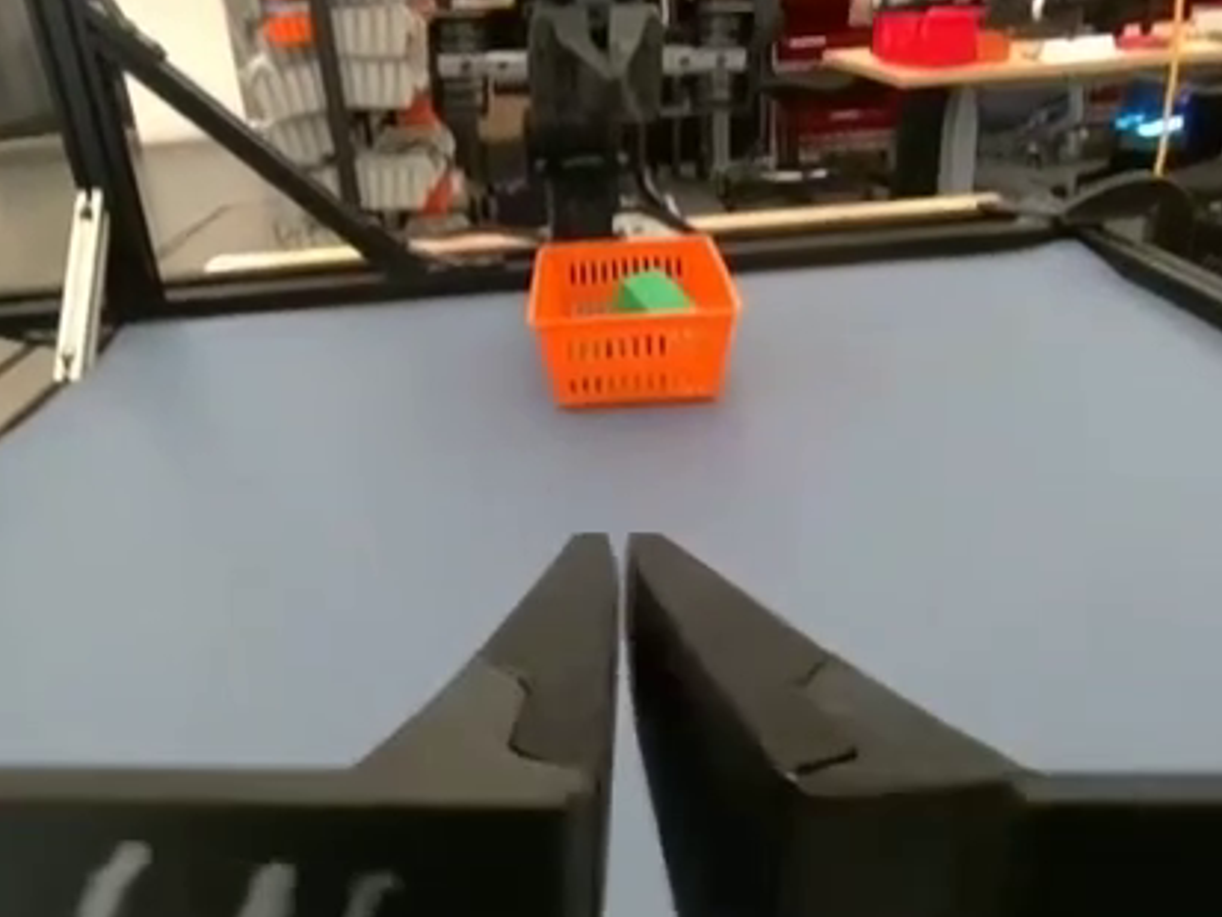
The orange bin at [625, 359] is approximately 10.4 cm in width.
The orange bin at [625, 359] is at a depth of 51.4 cm.
